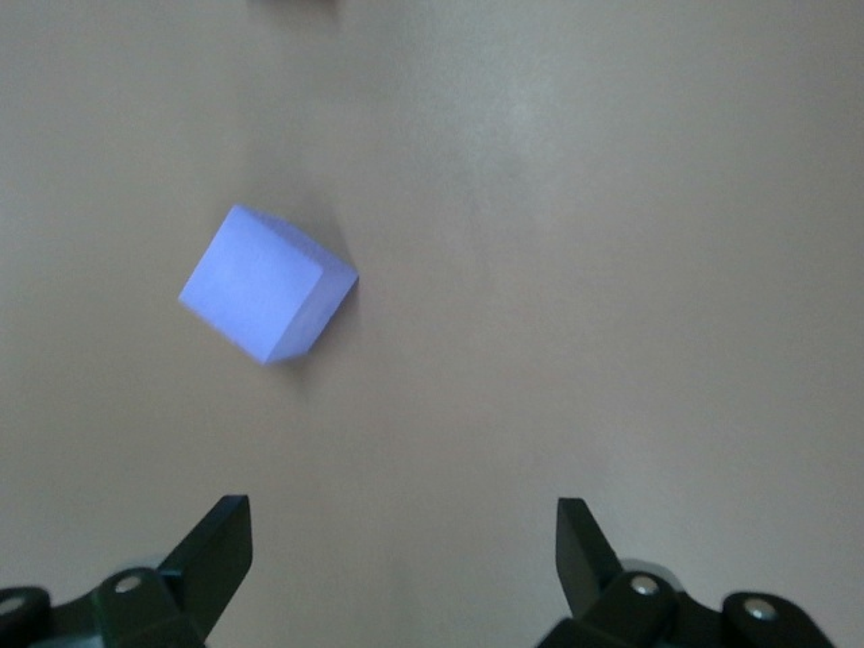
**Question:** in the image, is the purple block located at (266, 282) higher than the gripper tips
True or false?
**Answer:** True.

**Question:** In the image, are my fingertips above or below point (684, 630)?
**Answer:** Above.

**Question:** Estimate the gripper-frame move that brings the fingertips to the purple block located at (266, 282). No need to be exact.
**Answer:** 0.08 metres left, 0.08 metres up and 0.11 metres forward.

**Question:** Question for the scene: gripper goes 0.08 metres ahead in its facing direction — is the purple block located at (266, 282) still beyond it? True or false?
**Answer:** true

